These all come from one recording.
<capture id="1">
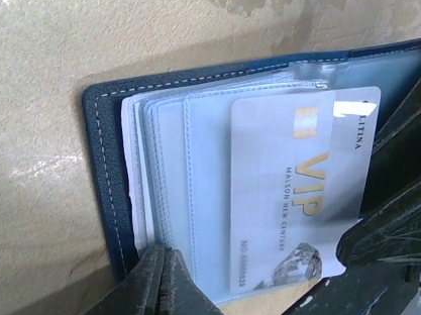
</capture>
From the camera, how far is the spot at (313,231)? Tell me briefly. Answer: Roughly 16 centimetres from the viewpoint.
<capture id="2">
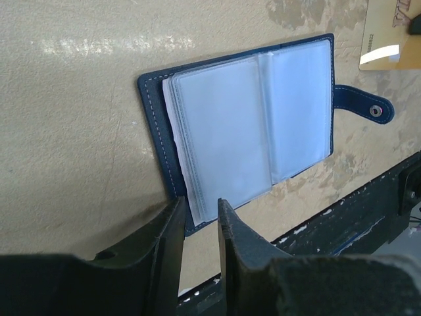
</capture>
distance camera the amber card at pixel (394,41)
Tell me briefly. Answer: 23 centimetres from the camera.
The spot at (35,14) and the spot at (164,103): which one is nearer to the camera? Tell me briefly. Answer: The spot at (35,14), by the look of it.
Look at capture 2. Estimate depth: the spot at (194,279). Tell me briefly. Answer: Depth: 19 centimetres.
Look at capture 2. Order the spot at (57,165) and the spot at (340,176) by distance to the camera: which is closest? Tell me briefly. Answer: Going with the spot at (57,165).
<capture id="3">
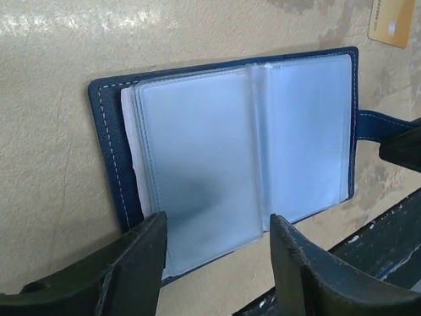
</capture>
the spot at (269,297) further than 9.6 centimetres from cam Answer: yep
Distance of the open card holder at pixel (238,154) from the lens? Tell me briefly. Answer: Maybe 17 centimetres.
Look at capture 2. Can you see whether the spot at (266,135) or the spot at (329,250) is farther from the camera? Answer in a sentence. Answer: That would be the spot at (329,250).
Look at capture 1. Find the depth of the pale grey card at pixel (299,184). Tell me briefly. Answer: Close to 15 centimetres.
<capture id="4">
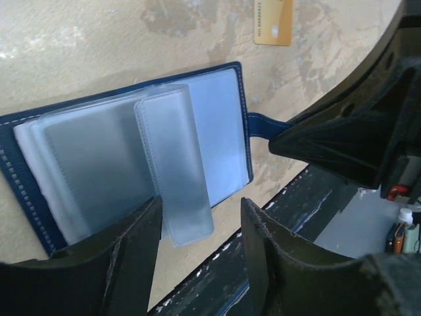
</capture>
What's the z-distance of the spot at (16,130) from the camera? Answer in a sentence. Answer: The camera is 11 centimetres from the spot at (16,130).
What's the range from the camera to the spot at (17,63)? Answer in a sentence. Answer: That's 11 centimetres.
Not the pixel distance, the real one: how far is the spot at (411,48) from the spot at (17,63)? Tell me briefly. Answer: Just about 16 centimetres.
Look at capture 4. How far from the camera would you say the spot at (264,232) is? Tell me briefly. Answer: About 9 centimetres.
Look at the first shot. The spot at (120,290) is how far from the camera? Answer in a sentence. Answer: It's about 10 centimetres away.
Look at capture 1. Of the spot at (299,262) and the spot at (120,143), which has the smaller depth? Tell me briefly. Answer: Going with the spot at (120,143).
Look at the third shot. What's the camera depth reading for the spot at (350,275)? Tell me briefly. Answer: Close to 8 centimetres.
